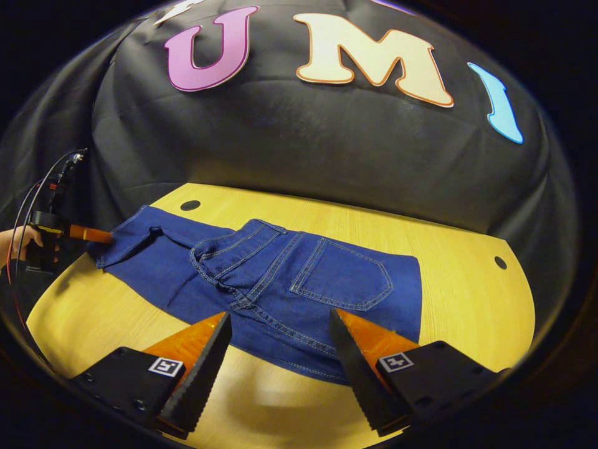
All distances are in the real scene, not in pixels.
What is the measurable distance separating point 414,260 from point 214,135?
1.763 feet

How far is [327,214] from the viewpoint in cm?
45.8

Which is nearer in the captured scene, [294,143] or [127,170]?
[294,143]

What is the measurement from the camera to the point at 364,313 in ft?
0.67

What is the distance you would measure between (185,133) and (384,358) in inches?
24.47

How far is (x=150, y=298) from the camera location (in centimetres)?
21.3

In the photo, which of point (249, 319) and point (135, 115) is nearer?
point (249, 319)

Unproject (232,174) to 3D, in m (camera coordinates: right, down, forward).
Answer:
(-0.184, -0.159, 0.519)

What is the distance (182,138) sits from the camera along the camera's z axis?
1.463 feet

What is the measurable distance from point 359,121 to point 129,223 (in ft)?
1.91

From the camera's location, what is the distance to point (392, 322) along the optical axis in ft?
0.62

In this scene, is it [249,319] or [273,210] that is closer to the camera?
[249,319]

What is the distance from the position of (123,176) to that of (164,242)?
22.80 inches

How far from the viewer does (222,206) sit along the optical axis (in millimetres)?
465

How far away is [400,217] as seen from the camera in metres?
0.47

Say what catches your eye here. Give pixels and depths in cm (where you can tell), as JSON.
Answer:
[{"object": "wooden table", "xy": [460, 292]}, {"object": "back pocket", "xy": [345, 281], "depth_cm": 24.2}, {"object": "jeans", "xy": [280, 281], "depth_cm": 23.1}]

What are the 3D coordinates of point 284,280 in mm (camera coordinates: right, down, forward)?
(-17, 77, 232)

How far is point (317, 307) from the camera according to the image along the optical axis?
0.21 meters
